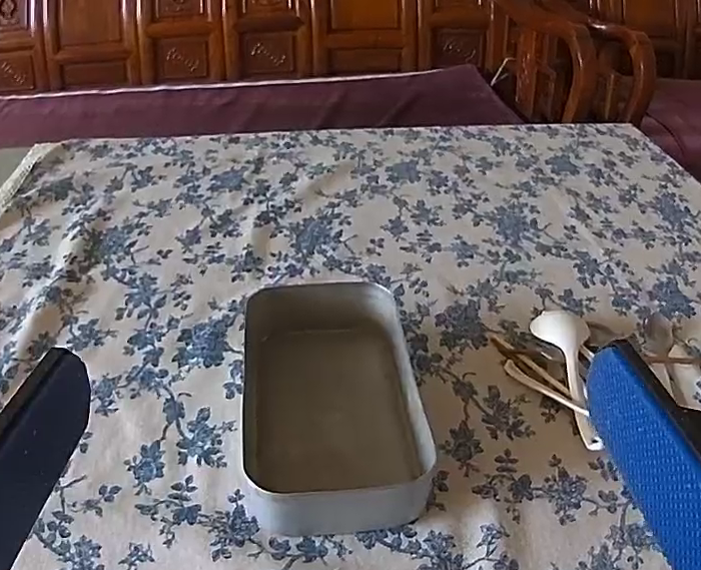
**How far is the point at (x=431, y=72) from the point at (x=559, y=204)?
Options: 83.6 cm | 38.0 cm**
83.6 cm

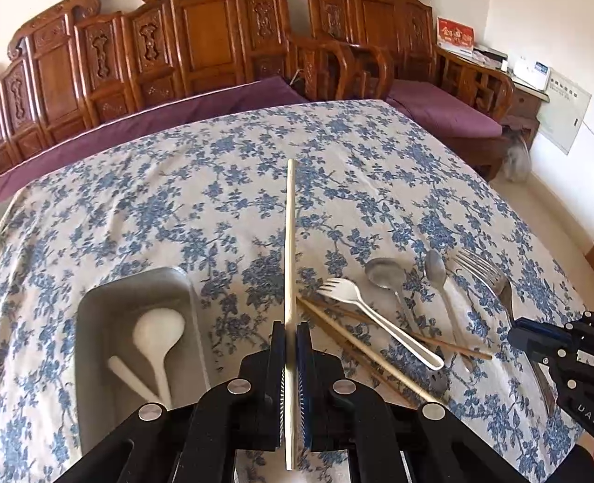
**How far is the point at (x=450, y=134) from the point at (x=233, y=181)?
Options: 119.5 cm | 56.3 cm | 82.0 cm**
82.0 cm

